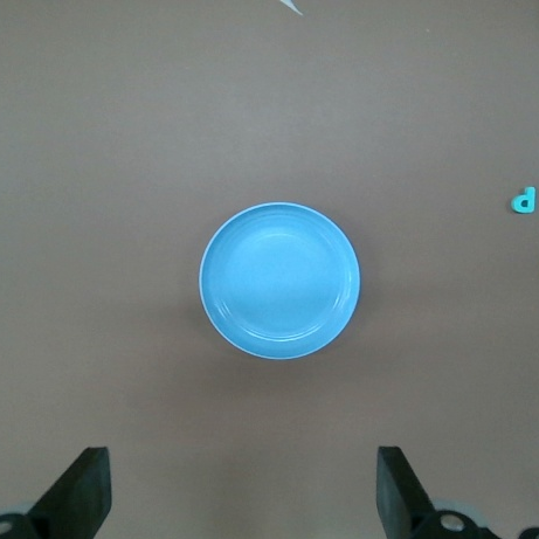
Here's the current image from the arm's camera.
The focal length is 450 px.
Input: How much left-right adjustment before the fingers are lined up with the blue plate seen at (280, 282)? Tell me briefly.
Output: About 0.7 inches right, I think.
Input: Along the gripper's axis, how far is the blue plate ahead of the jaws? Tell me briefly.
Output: 16.5 inches or so.
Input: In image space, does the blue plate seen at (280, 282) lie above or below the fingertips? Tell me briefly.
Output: The blue plate seen at (280, 282) appears above the fingertips in the image.
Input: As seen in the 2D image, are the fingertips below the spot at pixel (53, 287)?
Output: Yes.
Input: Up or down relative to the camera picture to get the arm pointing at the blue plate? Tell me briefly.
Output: Up, in the camera frame.
